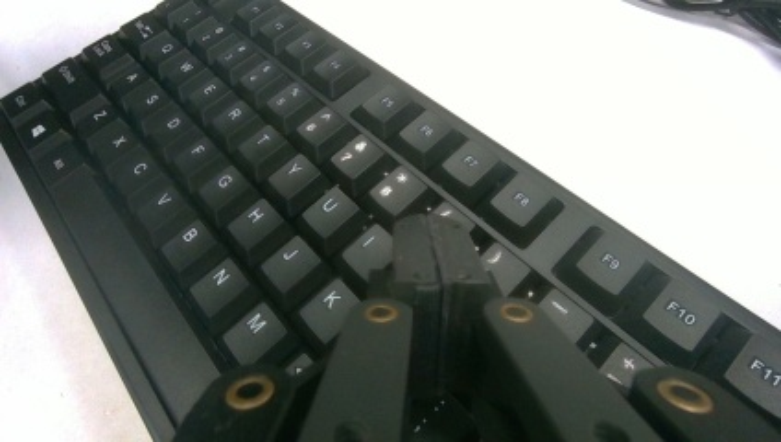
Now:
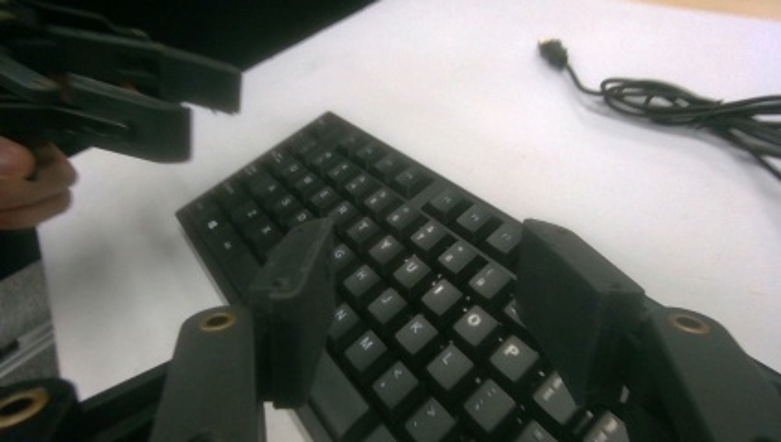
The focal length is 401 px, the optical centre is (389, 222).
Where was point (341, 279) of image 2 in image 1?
[226, 219]
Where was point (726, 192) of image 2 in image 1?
[758, 106]
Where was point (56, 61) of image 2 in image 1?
out of view
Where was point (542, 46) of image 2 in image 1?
out of view
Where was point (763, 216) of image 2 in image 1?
out of view
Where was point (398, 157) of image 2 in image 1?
[322, 36]
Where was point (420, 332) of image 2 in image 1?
[337, 306]
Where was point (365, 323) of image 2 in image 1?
[258, 287]
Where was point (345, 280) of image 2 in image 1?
[230, 223]
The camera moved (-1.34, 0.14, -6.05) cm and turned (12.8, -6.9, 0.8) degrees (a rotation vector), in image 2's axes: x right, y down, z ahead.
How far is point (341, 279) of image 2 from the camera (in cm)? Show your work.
In image 1: (226, 219)
Lens distortion: small
Without the rotation = (226, 219) rotated by (-12.8, 6.9, -0.8) degrees = (278, 310)
Parallax in x = 278 - 341 = -63 px
Pixels from centre = 278 - 389 = -111 px
Depth = (focal length * move right - pixels from centre * move ahead) / parallax = (401 * (-1.34) - (-111) * (-6.05)) / (-63) = (-537.34 - 671.55) / (-63) = -1208.89 / (-63) = 19.2 cm
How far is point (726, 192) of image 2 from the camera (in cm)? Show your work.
In image 1: (758, 106)
Lens distortion: small
Without the rotation = (758, 106) rotated by (-12.8, 6.9, -0.8) degrees = (838, 184)
Parallax in x = 838 - 726 = 112 px
Pixels from centre = 838 - 389 = 449 px
Depth = (focal length * move right - pixels from centre * move ahead) / parallax = (401 * (-1.34) - 449 * (-6.05)) / 112 = (-537.34 - (-2716.45)) / 112 = 2179.11 / 112 = 19.5 cm
